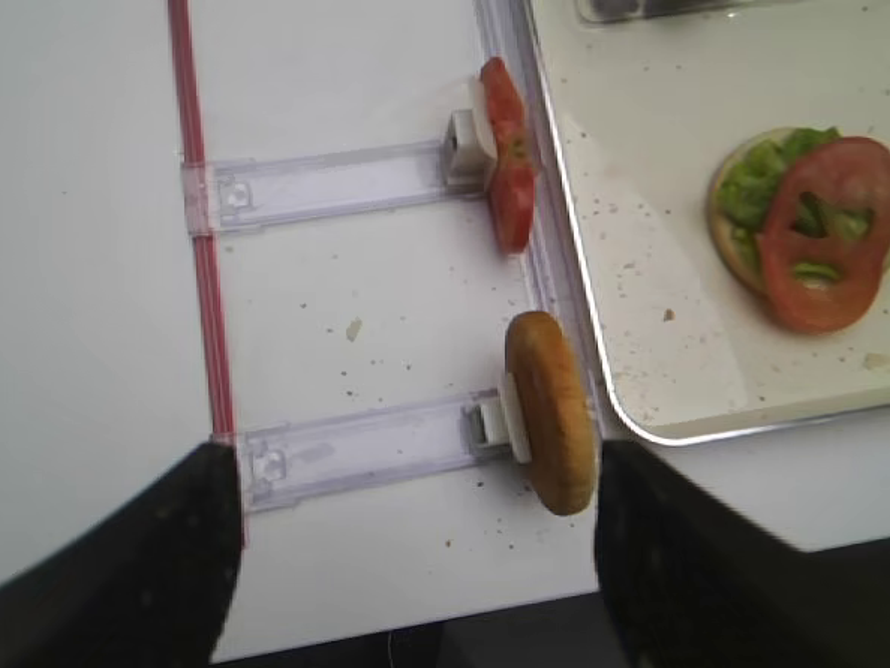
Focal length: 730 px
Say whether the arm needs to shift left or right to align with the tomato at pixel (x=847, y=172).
In the photo, the tomato at pixel (x=847, y=172) is found to the right of the gripper.
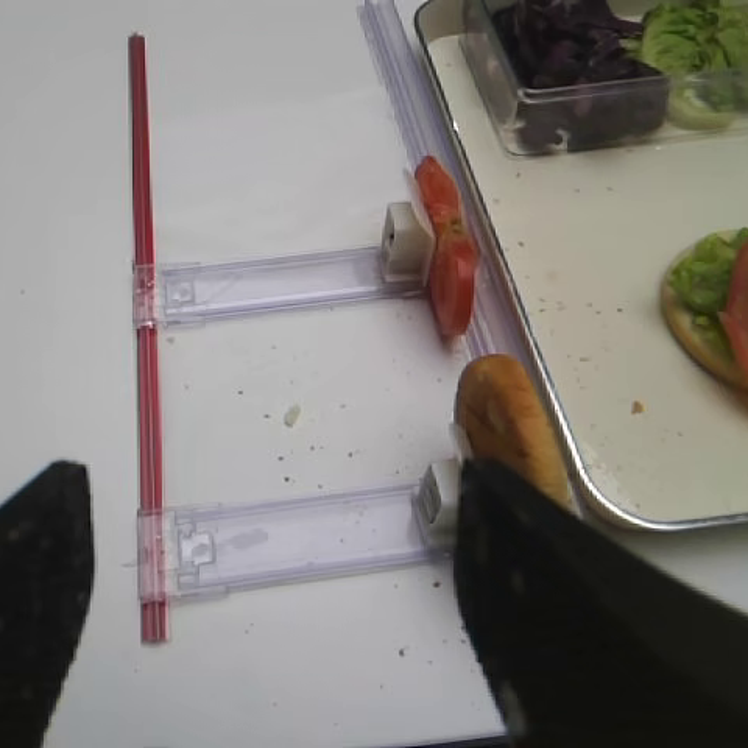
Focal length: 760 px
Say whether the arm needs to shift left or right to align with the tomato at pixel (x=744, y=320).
In the photo, the tomato at pixel (x=744, y=320) is found to the right of the gripper.
